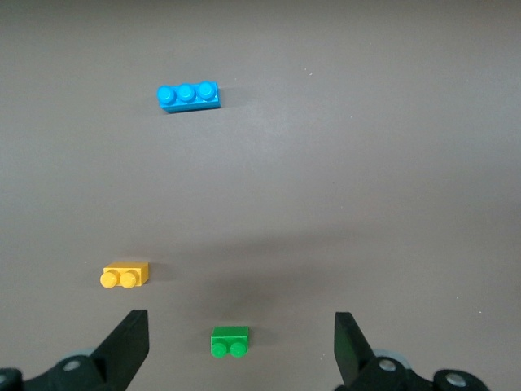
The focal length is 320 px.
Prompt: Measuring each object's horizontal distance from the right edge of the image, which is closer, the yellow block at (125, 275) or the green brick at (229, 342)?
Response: the green brick

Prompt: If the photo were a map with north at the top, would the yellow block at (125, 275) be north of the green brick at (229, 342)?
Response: yes

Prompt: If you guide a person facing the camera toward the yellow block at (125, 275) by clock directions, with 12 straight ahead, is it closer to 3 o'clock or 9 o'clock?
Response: 3 o'clock

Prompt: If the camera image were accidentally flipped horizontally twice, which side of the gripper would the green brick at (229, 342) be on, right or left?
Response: left

